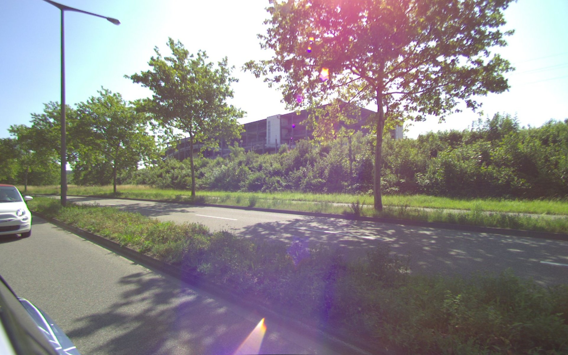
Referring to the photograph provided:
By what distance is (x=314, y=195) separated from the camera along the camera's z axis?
2408 centimetres

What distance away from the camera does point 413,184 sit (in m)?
21.7

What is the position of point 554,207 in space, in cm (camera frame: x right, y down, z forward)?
(1192, 131, 1281)

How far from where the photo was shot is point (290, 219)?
11787 mm

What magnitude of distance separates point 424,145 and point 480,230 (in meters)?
18.5

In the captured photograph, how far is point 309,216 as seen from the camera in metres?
12.5

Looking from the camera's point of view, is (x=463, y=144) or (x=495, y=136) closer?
(x=495, y=136)

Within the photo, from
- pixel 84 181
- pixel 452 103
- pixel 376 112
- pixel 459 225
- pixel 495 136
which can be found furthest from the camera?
pixel 84 181

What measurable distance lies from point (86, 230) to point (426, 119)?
44.4 feet

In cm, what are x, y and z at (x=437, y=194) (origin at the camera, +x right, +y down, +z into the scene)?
(1068, 120, 2004)

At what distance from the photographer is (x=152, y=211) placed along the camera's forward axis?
15876 millimetres

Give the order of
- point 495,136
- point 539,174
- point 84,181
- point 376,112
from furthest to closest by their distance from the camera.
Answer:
point 84,181, point 495,136, point 539,174, point 376,112

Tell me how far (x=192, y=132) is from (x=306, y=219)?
1362 cm

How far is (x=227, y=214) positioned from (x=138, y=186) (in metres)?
57.7

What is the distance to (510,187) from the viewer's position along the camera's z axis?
1786 cm

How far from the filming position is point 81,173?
7464cm

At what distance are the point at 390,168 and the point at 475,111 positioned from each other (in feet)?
49.6

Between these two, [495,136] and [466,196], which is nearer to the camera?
[466,196]

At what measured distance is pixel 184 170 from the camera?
5718cm

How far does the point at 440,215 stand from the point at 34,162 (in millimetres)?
65689

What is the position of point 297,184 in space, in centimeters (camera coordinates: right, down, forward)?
(189, 84, 3109)

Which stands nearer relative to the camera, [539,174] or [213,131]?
[539,174]

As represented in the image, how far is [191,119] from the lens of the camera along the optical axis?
23833mm
